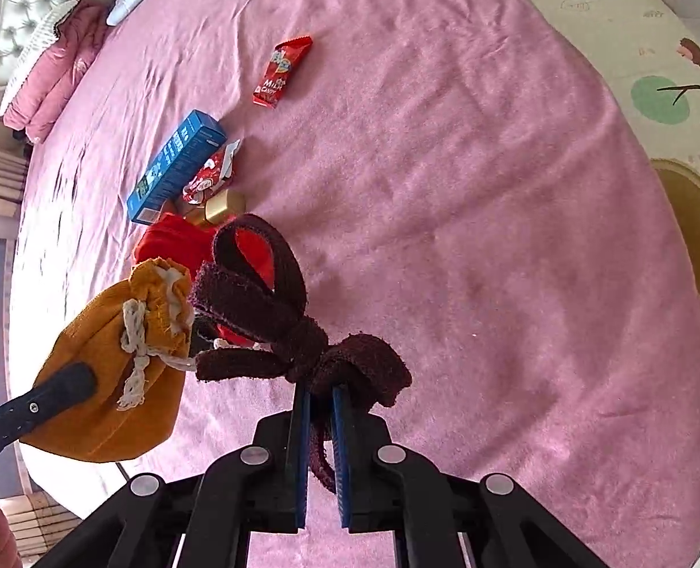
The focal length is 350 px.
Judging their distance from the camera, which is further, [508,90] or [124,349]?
[508,90]

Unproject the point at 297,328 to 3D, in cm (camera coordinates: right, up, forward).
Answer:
(-1.8, -1.5, 11.8)

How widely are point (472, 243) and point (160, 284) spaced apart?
214mm

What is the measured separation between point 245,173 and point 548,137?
12.35 inches

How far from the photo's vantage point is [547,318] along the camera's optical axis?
22.4 centimetres

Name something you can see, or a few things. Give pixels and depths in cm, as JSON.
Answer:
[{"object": "dark maroon knotted fabric strip", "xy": [274, 310], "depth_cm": 11.2}]

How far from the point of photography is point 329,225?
0.32m

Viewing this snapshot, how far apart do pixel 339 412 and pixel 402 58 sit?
1.129 feet

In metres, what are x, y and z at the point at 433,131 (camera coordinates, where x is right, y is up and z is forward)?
(0.075, 0.133, 0.283)

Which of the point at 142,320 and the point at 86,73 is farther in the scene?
the point at 86,73

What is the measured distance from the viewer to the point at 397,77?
305 mm

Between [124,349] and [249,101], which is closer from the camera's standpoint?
[124,349]

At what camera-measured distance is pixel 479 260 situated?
0.828 feet

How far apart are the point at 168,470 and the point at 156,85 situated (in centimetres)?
69.1

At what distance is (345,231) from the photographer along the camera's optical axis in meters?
0.31

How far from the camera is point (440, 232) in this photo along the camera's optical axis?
10.60 inches

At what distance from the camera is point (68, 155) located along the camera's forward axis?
80.6 centimetres

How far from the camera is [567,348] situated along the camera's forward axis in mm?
214
